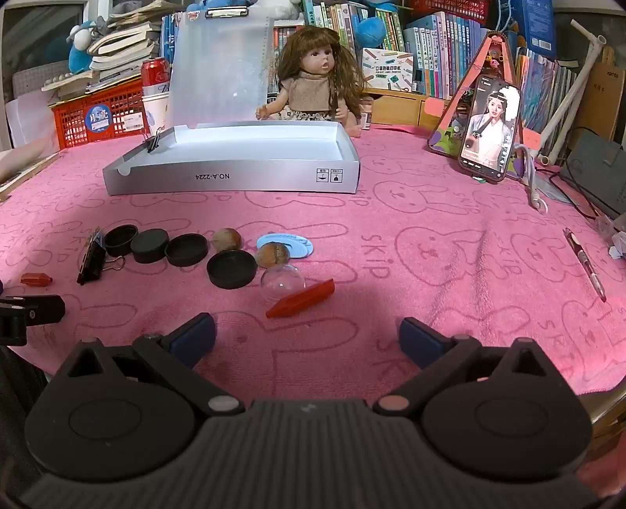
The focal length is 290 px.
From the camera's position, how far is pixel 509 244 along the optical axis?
0.781 feet

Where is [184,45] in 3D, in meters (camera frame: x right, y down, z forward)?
(-0.284, -0.463, 0.497)

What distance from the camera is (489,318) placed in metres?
0.16

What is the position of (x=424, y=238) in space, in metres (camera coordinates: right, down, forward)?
(0.099, -0.010, 0.240)

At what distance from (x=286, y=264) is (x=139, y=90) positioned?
655mm

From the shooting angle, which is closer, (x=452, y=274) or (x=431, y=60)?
(x=452, y=274)

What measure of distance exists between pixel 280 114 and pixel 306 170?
34.2cm

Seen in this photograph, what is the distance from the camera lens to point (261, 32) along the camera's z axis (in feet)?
1.67

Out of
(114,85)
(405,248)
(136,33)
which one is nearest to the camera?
(405,248)

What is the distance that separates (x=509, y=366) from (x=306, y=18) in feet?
2.38

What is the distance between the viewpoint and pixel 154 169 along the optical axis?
28.3 cm

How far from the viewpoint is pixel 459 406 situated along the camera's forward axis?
5.0cm

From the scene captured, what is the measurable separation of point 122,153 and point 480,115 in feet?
2.08

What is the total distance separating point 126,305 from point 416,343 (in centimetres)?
17.5

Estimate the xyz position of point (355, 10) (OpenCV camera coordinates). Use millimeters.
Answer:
(108, -570, 515)

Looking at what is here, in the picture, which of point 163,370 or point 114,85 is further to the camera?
point 114,85

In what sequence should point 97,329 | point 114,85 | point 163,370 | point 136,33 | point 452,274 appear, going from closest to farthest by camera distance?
point 163,370 → point 97,329 → point 452,274 → point 136,33 → point 114,85

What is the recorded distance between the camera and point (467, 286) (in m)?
0.19

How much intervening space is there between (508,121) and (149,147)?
1.823 feet

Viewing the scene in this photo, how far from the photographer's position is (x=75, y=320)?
148 millimetres

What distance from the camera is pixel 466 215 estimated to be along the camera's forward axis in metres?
0.28

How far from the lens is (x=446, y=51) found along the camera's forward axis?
0.52 metres

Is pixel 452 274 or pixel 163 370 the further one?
pixel 452 274
